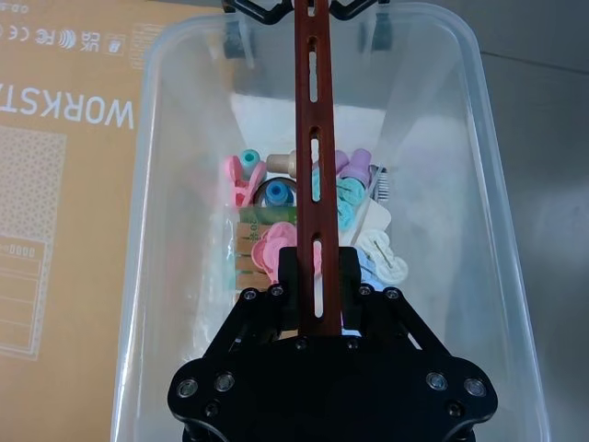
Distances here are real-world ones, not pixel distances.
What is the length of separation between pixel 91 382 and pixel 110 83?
16.60 inches

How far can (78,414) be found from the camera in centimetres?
50.9

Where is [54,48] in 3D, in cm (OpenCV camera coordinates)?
(-33.4, -24.4, 50.3)

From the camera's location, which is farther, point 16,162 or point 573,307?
point 573,307

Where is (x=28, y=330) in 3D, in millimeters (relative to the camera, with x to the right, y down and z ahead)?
(-381, 156, 515)

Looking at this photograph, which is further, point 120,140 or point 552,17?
point 552,17

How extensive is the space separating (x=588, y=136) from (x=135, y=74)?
1.081 metres

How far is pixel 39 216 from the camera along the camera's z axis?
1.673 feet

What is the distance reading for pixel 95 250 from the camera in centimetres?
50.5

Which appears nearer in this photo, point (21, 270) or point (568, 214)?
point (21, 270)

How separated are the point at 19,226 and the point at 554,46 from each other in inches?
47.35

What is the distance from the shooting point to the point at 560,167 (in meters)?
0.954

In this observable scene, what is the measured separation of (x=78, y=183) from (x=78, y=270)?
122 millimetres

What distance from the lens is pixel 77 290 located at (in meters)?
0.508

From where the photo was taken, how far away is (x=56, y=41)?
50.3 centimetres

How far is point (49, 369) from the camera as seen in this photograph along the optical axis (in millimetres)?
513

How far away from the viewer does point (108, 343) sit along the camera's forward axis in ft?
1.658

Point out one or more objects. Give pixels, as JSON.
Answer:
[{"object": "basket", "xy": [185, 148]}]
